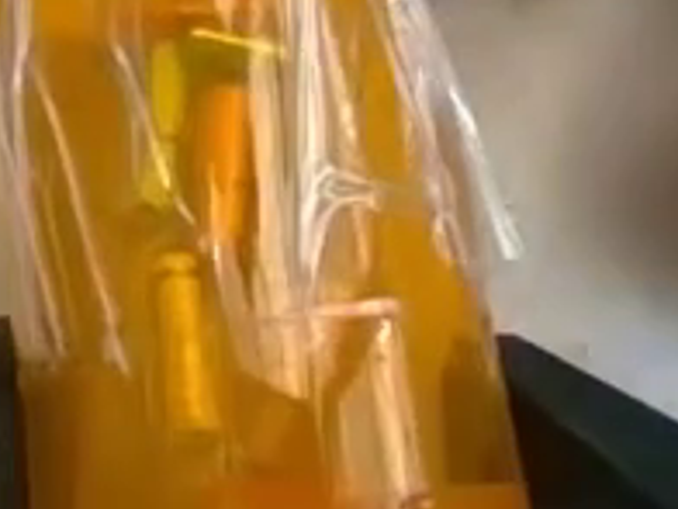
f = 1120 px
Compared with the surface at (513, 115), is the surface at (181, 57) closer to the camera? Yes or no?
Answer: Yes
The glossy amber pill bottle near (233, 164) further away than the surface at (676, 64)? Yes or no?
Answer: No
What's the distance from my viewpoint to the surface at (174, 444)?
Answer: 7.8 cm
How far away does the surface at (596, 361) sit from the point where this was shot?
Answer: 11.9 cm
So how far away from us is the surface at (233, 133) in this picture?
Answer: 8.2 cm
